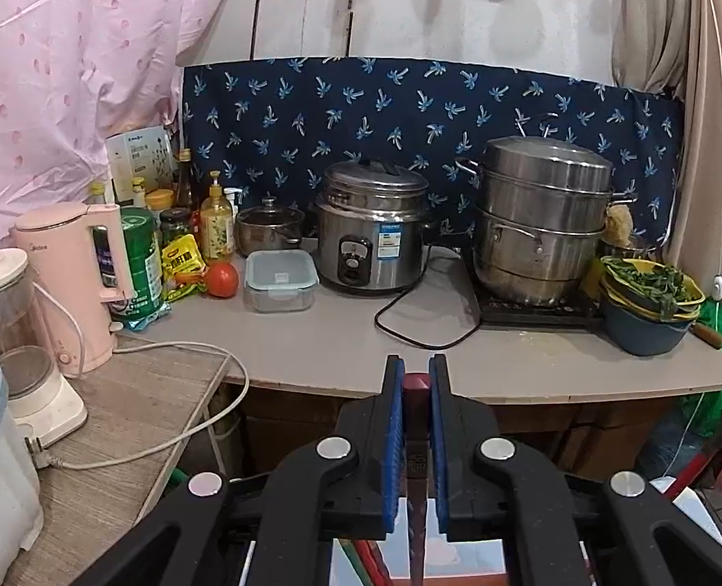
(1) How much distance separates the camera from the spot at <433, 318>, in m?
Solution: roughly 0.856 meters
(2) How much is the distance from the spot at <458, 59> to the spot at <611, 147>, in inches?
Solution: roughly 19.9 inches
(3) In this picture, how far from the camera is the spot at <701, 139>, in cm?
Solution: roughly 80.3 centimeters
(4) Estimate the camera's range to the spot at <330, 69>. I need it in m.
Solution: roughly 0.981 meters
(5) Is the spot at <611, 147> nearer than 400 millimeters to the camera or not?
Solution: no
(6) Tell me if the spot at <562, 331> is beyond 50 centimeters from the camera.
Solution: yes
